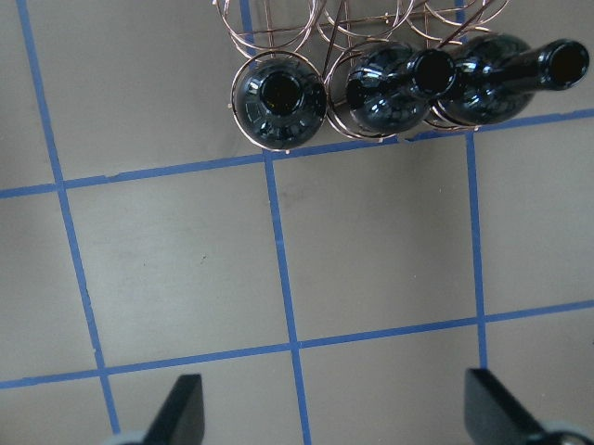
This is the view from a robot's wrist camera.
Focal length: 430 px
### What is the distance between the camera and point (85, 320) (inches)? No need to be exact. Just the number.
21

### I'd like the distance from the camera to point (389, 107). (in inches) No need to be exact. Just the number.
13

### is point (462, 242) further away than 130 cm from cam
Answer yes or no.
No.

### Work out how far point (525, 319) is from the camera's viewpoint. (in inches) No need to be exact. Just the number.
21

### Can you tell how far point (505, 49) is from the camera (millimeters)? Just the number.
304

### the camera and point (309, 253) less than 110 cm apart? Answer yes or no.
Yes.

